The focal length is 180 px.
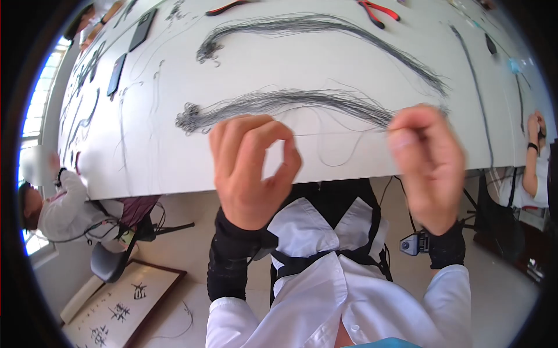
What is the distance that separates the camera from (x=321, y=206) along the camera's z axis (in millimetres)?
451

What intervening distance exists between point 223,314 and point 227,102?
13.58 inches

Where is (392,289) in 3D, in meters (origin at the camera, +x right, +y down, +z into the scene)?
(0.187, 0.196, 0.245)

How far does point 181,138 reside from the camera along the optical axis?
0.26 meters

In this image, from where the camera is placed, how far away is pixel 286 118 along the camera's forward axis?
0.25 m

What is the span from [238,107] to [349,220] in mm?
359

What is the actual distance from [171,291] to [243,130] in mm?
1424

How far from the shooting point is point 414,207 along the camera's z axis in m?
0.12

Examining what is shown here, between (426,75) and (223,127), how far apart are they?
357mm

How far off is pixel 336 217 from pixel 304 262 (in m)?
0.14

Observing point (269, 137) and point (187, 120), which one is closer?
point (269, 137)

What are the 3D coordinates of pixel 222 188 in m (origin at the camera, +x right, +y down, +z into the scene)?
(-0.056, 0.004, 0.139)

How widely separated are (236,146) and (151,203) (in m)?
0.85

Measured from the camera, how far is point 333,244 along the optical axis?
1.241 feet

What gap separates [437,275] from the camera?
206 millimetres

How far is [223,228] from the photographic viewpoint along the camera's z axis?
0.650ft

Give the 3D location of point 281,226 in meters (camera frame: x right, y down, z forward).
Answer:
(-0.024, 0.109, 0.446)

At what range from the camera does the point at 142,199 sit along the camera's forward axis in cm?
63.8

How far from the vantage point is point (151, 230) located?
2.287ft
